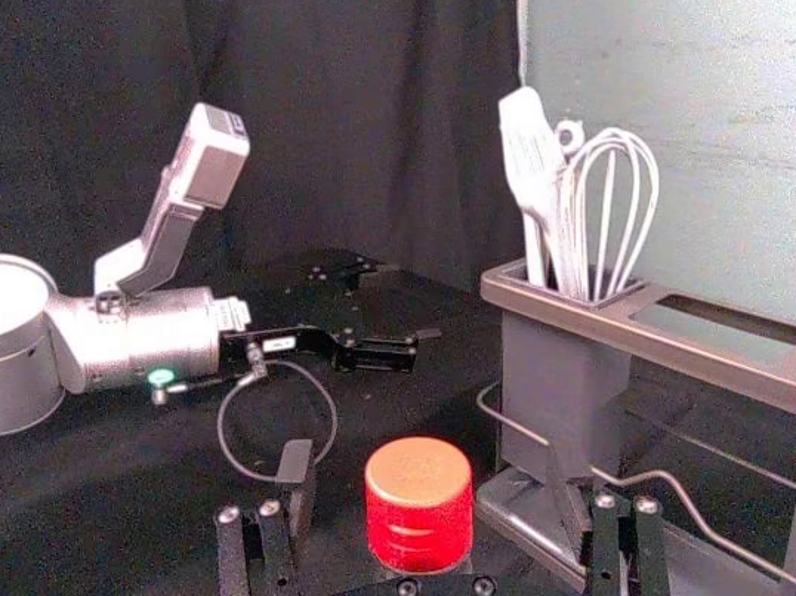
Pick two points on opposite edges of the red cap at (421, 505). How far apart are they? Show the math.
Physical size ≈ 2.9 cm
Opposite edges: (366, 505), (474, 505)
Size in pixels = 474 − 366 = 108 px
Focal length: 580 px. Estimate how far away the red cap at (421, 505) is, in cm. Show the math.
Distance from the camera = focal length × physical size ÷ size in pixels = 580 × 2.9 ÷ 108 = 15.6 cm
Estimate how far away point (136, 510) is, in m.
0.386
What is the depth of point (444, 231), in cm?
99.0
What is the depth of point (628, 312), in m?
0.274
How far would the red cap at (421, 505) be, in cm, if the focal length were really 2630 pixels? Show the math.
Distance from the camera = focal length × physical size ÷ size in pixels = 2630 × 2.9 ÷ 108 = 70.6 cm
